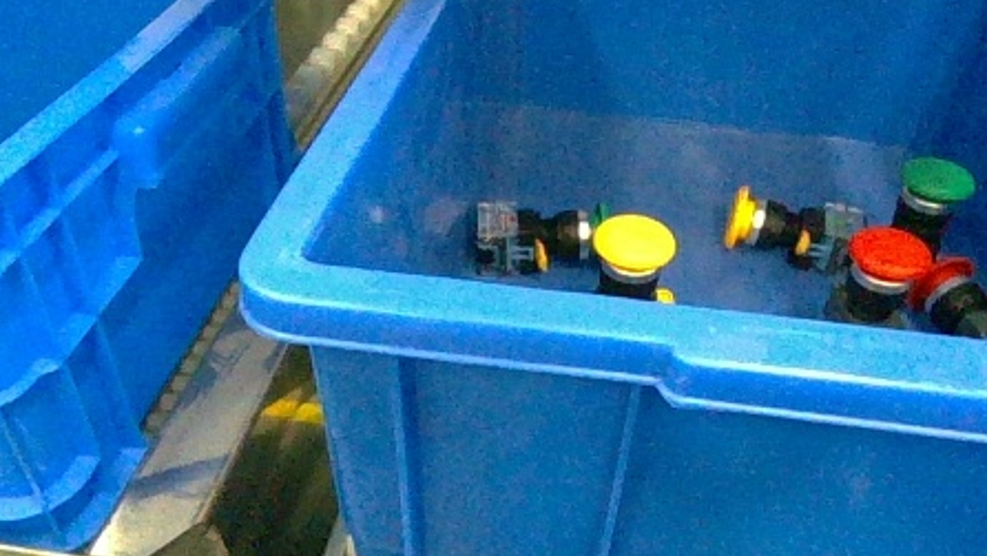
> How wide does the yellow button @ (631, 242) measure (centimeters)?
roughly 4 centimeters
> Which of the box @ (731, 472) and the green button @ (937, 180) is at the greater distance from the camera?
the green button
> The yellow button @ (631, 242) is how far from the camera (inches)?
roughly 17 inches
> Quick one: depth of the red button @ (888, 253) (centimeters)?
roughly 45 centimeters
